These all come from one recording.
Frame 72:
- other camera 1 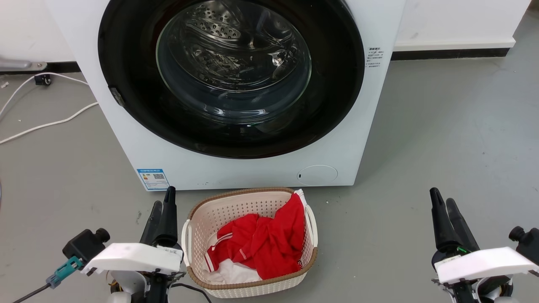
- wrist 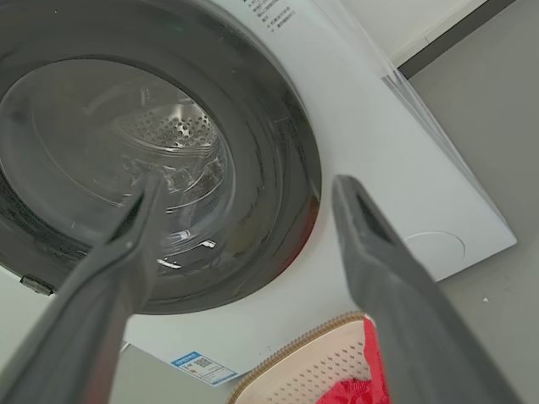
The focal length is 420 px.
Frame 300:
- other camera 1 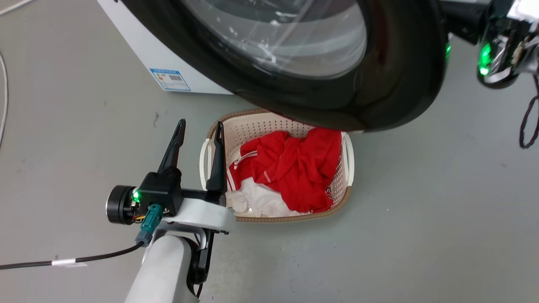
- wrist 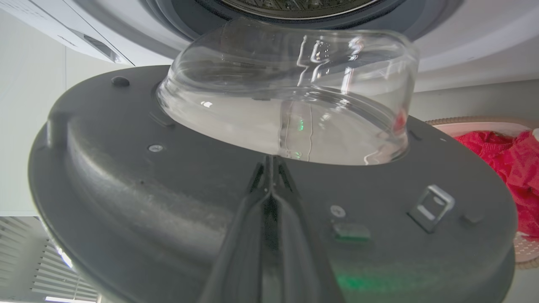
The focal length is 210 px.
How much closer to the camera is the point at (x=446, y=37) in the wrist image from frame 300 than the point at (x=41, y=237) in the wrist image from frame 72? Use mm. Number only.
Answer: 334
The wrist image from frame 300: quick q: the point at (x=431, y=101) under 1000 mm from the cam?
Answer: yes
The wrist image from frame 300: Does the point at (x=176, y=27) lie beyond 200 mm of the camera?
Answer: yes
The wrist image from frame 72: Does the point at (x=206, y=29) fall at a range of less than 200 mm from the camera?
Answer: no
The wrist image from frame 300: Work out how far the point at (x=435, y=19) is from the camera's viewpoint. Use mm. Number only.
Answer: 214
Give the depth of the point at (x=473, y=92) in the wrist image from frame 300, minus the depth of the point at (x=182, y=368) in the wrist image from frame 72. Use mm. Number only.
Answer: -405
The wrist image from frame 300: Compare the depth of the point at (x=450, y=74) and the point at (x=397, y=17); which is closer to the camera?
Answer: point at (x=397, y=17)
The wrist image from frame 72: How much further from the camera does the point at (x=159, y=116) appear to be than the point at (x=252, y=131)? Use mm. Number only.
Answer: 81
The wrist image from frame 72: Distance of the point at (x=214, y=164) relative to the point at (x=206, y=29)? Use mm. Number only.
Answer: 235
